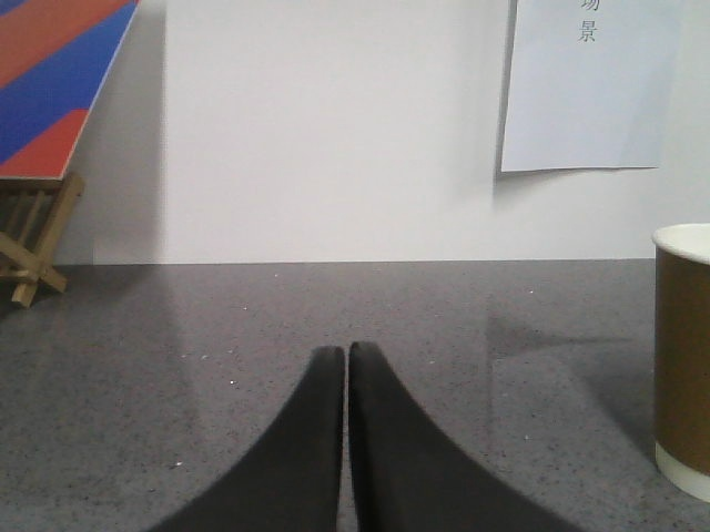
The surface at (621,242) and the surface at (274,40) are 19.9 inches apart.
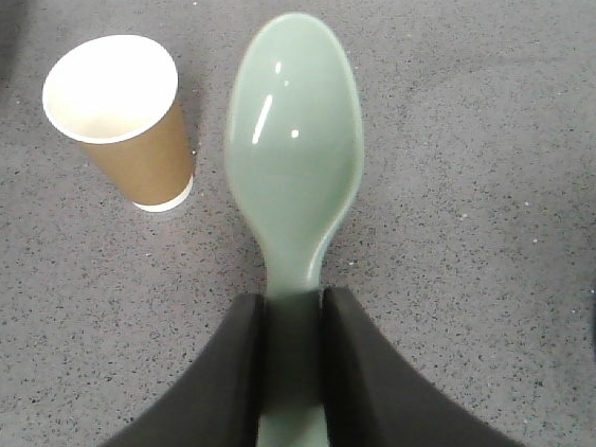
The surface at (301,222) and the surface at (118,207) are 13.9 inches apart.
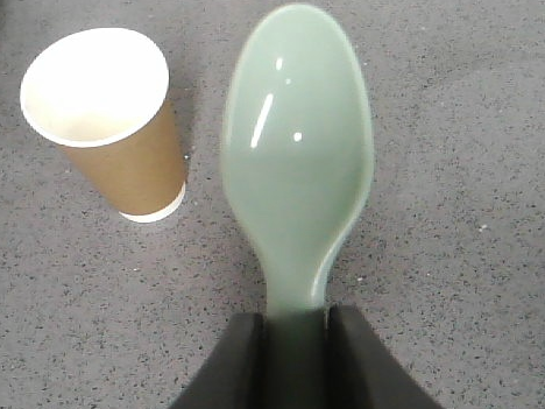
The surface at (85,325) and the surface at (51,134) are 5.8 inches apart.
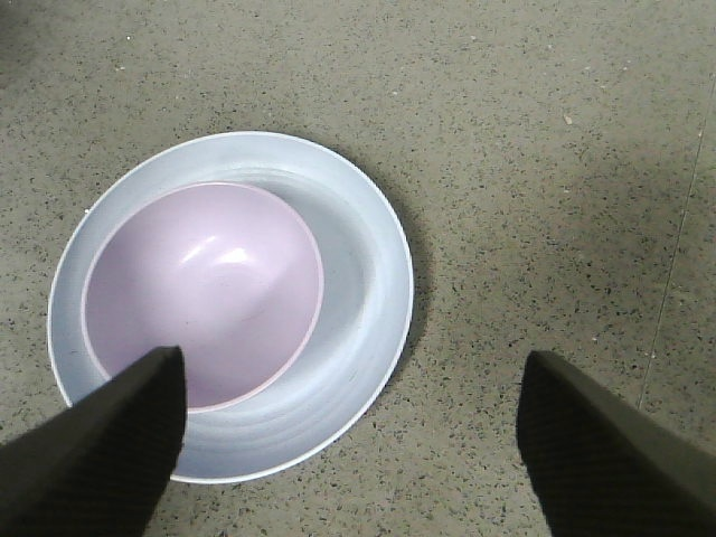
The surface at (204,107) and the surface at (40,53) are 6.6 inches apart.
